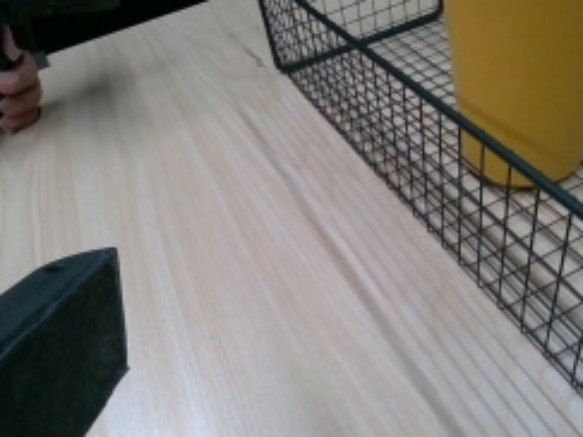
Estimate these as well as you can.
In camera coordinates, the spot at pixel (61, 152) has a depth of 38 cm.
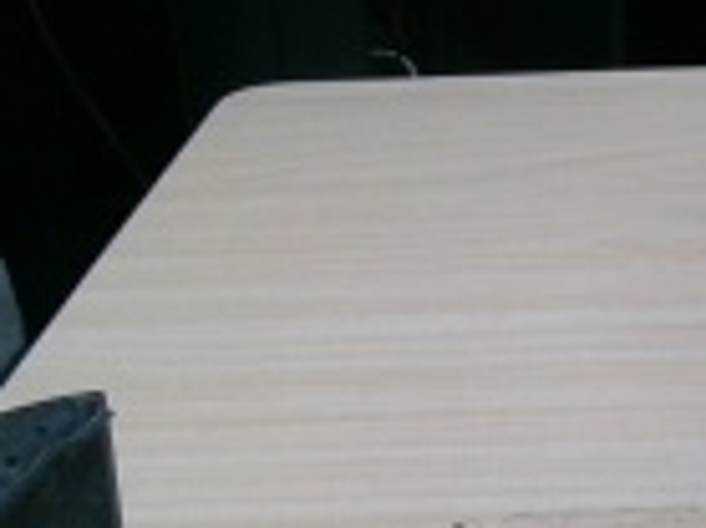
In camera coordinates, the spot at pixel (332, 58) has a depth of 150 cm.
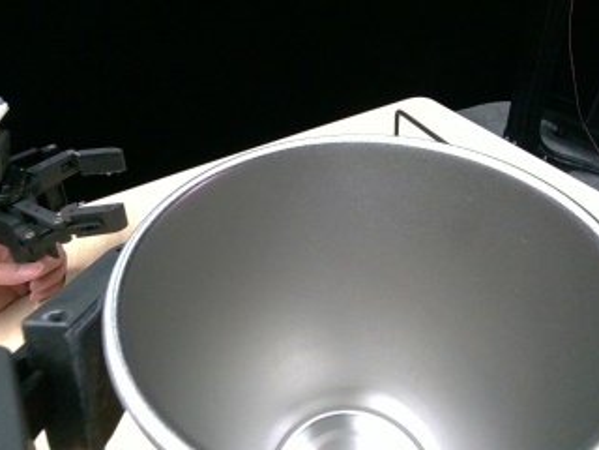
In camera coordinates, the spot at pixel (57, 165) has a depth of 37 cm.
